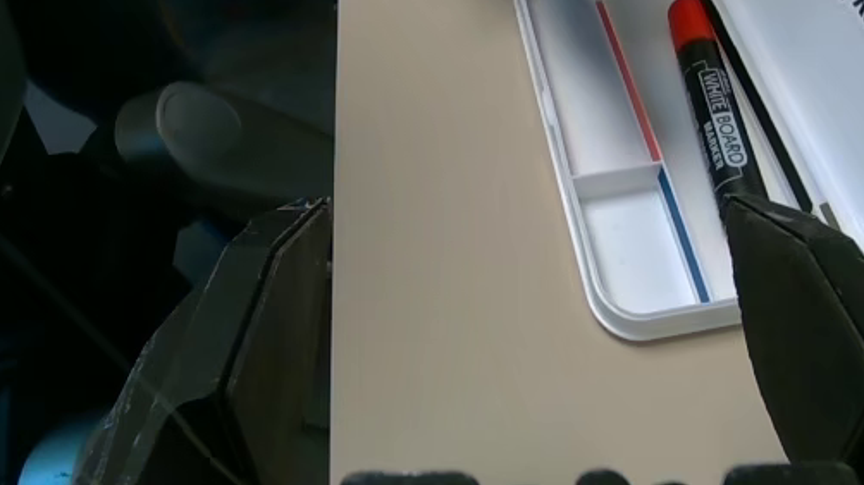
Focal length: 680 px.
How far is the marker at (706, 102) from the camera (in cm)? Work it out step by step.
True size ~ 1.6 cm
Edge pixels: (690, 107), (731, 95)
Apparent size = sqrt((731 - 690)**2 + (107 - 95)**2) = 43 px
Depth = focal length * true size / apparent size = 680 * 1.6 / 43 = 25.3 cm
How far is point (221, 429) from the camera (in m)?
0.077
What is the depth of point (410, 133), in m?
0.299
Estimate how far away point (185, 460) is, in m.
0.074
